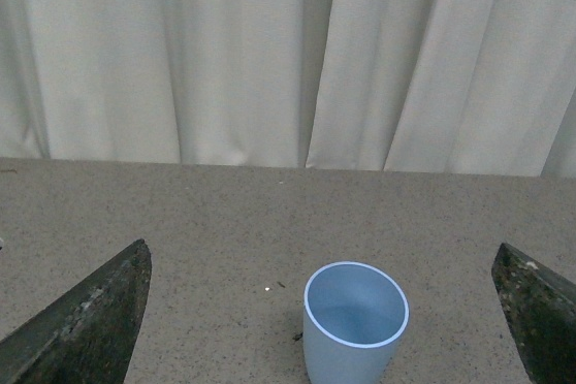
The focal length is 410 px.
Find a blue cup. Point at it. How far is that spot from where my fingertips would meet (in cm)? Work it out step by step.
Where the fingertips would meet: pixel (322, 254), depth ≈ 10.2 cm
Blue cup: pixel (353, 333), depth ≈ 37.6 cm
Forward = object depth - fingertip depth = 37.6 - 10.2 = 27.4 cm
Right of the fingertips ≈ 5.6 cm
Down from the fingertips ≈ 12.3 cm
Total distance = √(forward² + right² + down²) = √(27.4² + 5.6² + 12.3²) = 30.6 cm
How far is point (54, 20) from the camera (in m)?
0.532
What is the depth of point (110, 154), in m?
0.647
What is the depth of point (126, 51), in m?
0.556
